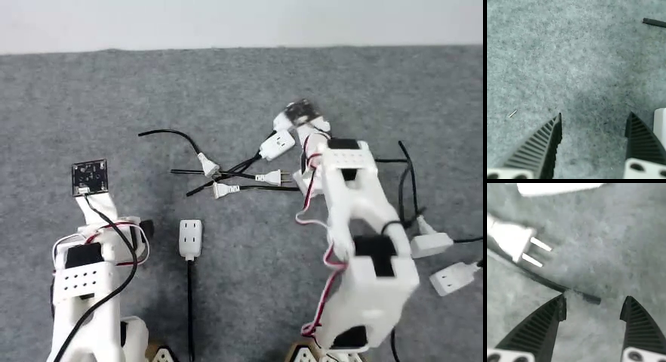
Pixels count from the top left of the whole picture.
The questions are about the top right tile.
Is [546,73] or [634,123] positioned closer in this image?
[634,123]

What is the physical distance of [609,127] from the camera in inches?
6.00

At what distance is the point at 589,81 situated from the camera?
0.15 meters

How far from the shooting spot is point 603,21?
15.0 centimetres

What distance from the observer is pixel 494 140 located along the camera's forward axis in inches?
5.93

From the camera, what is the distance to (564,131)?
0.15 m

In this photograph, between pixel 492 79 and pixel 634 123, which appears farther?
pixel 492 79

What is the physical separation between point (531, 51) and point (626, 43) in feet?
0.28

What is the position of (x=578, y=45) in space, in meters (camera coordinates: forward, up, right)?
(0.149, 0.039, 0.002)

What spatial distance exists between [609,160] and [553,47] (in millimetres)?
113

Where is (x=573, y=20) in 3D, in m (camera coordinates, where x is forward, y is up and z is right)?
(0.149, 0.061, -0.003)

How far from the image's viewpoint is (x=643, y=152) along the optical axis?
0.09 metres

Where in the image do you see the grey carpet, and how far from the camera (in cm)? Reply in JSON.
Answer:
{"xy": [555, 56], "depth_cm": 14.9}

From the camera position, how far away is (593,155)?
0.15 m

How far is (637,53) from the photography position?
0.15 metres

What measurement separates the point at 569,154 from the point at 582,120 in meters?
0.03

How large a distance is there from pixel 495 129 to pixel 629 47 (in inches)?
5.48
